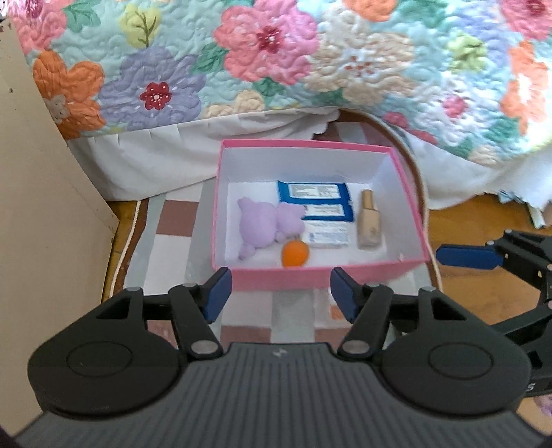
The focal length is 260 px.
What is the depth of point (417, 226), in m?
0.327
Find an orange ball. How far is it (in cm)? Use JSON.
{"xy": [294, 254], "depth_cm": 36.9}
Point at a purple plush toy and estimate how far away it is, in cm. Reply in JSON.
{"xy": [262, 226], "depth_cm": 37.6}
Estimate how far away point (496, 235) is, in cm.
47.4
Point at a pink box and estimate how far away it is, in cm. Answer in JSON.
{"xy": [242, 276], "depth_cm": 28.9}
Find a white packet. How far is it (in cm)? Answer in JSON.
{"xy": [328, 236], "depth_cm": 39.7}
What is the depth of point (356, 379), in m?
0.049
